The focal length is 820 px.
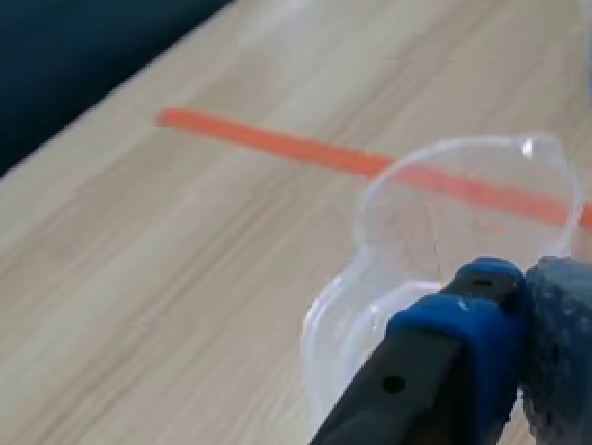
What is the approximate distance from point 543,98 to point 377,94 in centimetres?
11.7

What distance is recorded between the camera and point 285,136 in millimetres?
565

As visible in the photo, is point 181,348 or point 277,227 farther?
point 277,227

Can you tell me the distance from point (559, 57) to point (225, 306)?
29.1 centimetres

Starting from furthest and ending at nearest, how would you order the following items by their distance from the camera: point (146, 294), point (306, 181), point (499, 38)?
point (499, 38), point (306, 181), point (146, 294)

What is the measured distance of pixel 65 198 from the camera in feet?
1.892

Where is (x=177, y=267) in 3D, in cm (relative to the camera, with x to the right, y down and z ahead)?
(-6.6, 2.7, 48.9)

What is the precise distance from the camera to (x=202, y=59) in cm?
68.4

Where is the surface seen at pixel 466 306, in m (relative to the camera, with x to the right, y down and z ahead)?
(0.018, 0.009, 0.086)

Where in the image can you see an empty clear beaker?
(439,256)

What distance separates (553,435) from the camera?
92 mm

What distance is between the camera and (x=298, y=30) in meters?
0.681

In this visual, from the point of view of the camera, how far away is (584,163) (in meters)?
0.464

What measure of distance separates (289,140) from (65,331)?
0.622 feet

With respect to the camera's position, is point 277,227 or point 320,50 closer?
point 277,227

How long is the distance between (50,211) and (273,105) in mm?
164

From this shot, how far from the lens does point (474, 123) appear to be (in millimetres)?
522

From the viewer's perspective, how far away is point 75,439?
409 mm
